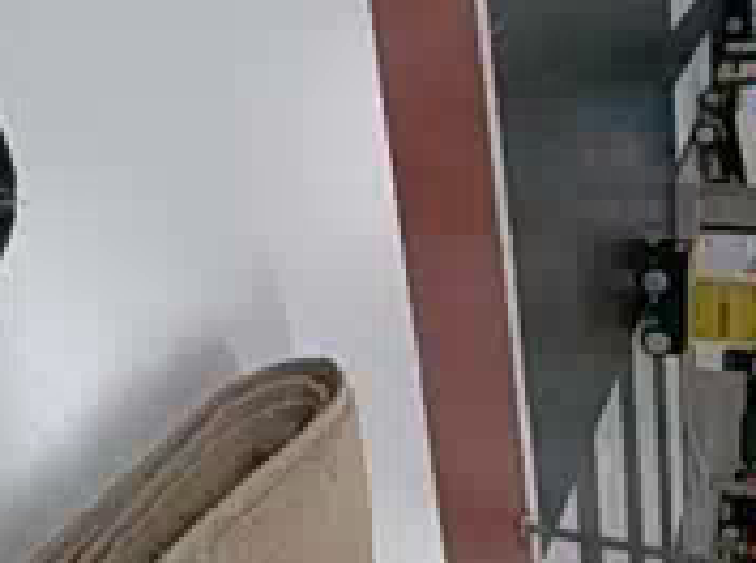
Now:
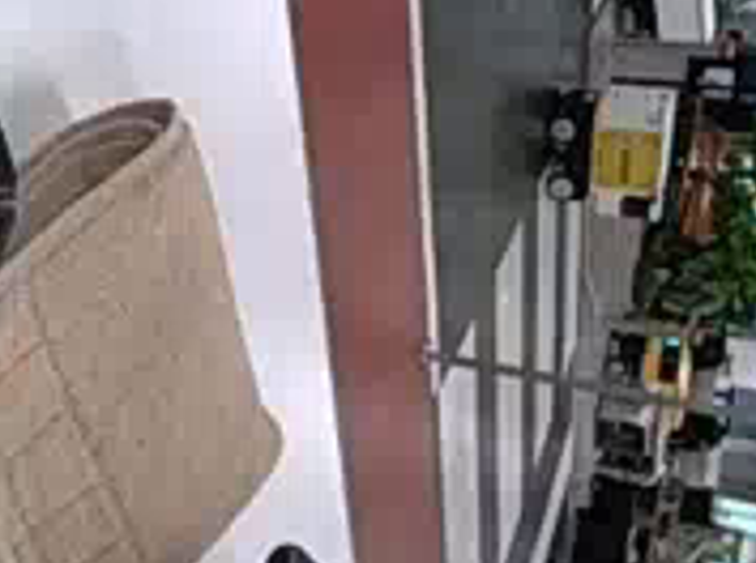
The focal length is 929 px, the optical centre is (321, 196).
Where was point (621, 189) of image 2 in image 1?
[722, 343]
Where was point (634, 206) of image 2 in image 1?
[737, 360]
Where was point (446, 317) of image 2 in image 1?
[544, 487]
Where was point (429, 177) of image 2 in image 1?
[519, 336]
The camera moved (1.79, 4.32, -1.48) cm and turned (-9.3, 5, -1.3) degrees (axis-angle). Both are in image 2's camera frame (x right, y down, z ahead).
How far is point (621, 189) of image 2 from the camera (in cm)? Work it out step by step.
Match in image 1: (722, 343)
Lens distortion: small
Without the rotation = (722, 343) rotated by (9.3, -5, 1.3) degrees = (623, 196)
Disparity in y = 196 − 189 = 7 px, too small to triangulate
Estimated depth ≈ 531.1 cm
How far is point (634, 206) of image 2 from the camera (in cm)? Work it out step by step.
Match in image 1: (737, 360)
Lens distortion: small
Without the rotation = (737, 360) rotated by (9.3, -5, 1.3) degrees = (635, 213)
Disparity in y = 213 − 206 = 7 px, too small to triangulate
Estimated depth ≈ 534.3 cm
